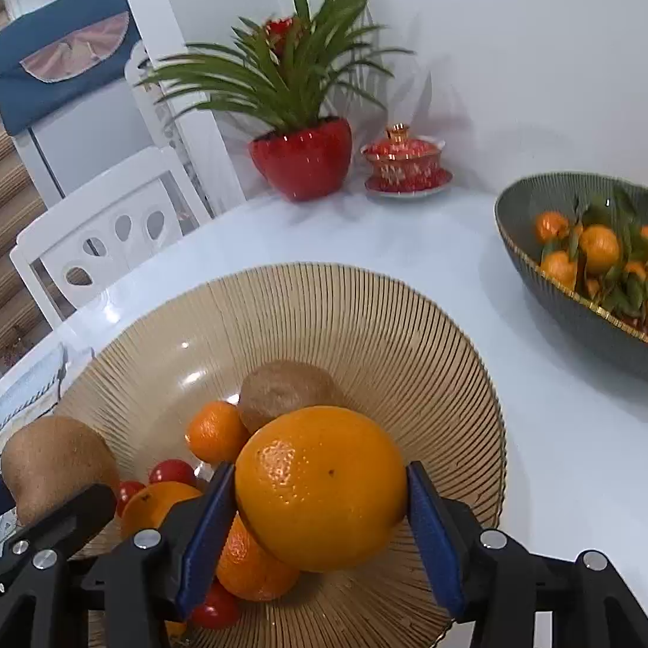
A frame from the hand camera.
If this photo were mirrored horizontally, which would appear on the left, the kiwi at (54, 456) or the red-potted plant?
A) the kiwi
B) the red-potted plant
B) the red-potted plant
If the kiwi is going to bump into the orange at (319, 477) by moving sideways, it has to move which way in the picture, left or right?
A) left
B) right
B) right
